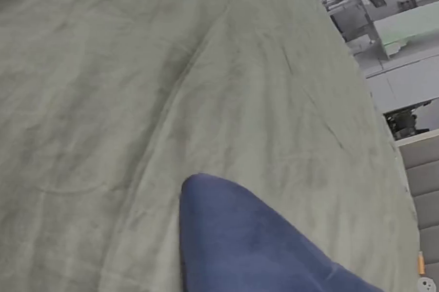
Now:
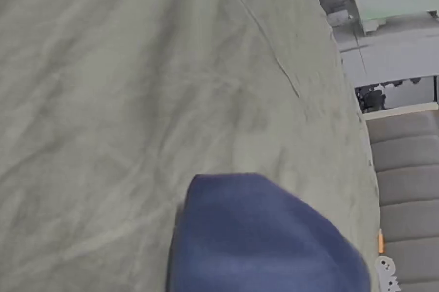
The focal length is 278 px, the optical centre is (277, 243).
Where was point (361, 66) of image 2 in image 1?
[389, 90]
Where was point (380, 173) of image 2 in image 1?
[417, 198]
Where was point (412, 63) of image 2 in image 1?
[437, 82]
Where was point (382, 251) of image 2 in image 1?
[423, 272]
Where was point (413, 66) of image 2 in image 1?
[438, 85]
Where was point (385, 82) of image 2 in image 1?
[413, 104]
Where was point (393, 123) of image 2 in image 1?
[425, 147]
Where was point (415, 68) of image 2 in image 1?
out of view
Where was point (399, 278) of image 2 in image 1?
out of view
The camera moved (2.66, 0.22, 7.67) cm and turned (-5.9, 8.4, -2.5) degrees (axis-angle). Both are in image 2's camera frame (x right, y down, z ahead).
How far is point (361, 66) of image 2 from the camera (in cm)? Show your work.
In image 1: (389, 90)
Lens distortion: too large to triangulate
Depth by eye: about 263.2 cm
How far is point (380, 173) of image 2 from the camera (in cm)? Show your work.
In image 1: (417, 198)
Lens distortion: too large to triangulate
Depth by eye: about 107.9 cm
